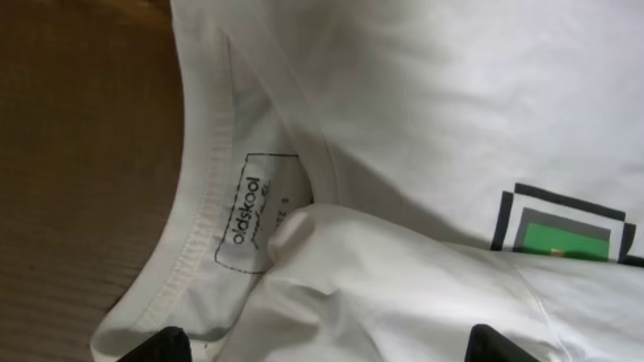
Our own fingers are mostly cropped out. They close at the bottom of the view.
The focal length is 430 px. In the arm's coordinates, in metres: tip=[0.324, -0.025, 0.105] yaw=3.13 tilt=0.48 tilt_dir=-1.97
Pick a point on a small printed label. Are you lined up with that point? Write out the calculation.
Small printed label: at (248, 210)
Where the gripper would land: (274, 272)
Error right in the image ≈ -0.010 m
Error up in the image ≈ 0.026 m
Image right, in the arm's axes = (cos(yaw), sin(yaw)) = (cos(3.13), sin(3.13)) = (-1.000, 0.012)
Image up, in the arm's axes = (-sin(yaw), cos(yaw)) = (-0.012, -1.000)
Move = error right × image right + error up × image up = -0.010 × (-1.000, 0.012) + 0.026 × (-0.012, -1.000) = (0.010, -0.026) m
Target = tip + move = (0.324, -0.025) + (0.010, -0.026) = (0.334, -0.051) m
Distance to move = √(0.010² + (-0.026)²) = 0.028 m
Lined up (within 0.02 m)? 0.028 ≥ 0.02, so no
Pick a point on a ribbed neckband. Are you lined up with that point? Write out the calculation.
Ribbed neckband: at (192, 197)
Where the gripper would land: (274, 272)
Error right in the image ≈ -0.037 m
Error up in the image ≈ 0.032 m
Image right, in the arm's axes = (cos(yaw), sin(yaw)) = (cos(3.13), sin(3.13)) = (-1.000, 0.012)
Image up, in the arm's axes = (-sin(yaw), cos(yaw)) = (-0.012, -1.000)
Move = error right × image right + error up × image up = -0.037 × (-1.000, 0.012) + 0.032 × (-0.012, -1.000) = (0.037, -0.032) m
Target = tip + move = (0.324, -0.025) + (0.037, -0.032) = (0.361, -0.057) m
Distance to move = √(0.037² + (-0.032)²) = 0.049 m
Lined up (within 0.02 m)? 0.049 ≥ 0.02, so no
